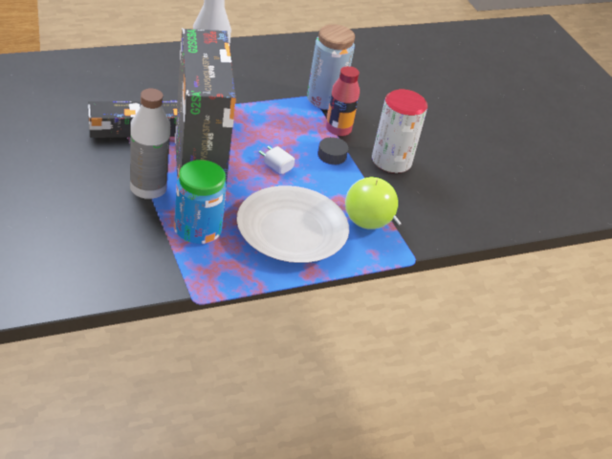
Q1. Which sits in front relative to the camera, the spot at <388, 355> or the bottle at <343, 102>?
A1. bottle at <343, 102>

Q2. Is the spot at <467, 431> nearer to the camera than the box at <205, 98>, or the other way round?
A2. box at <205, 98>

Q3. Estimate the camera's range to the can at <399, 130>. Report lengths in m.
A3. 1.47

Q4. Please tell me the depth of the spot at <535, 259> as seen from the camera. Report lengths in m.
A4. 2.72

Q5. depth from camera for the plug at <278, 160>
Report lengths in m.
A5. 1.47

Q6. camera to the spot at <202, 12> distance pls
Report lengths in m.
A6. 1.48

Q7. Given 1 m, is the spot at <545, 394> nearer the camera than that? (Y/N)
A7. N.

